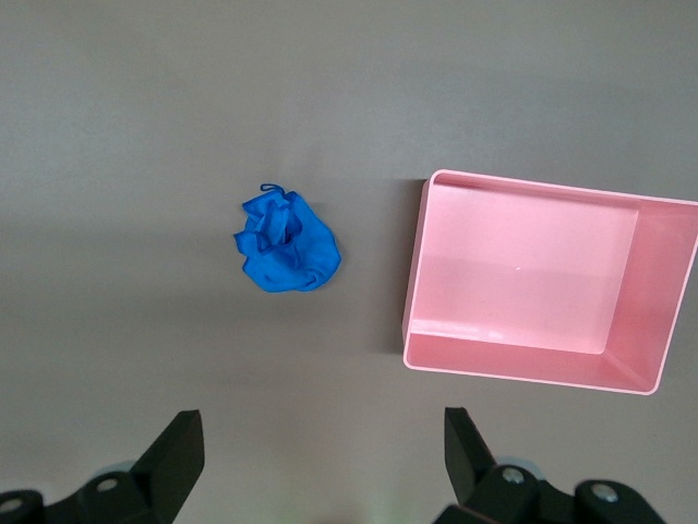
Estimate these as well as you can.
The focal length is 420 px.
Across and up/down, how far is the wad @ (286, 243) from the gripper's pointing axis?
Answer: left 2.8 inches, up 1.6 inches
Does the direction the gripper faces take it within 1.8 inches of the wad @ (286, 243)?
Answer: no
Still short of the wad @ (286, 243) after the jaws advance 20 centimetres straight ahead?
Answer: yes
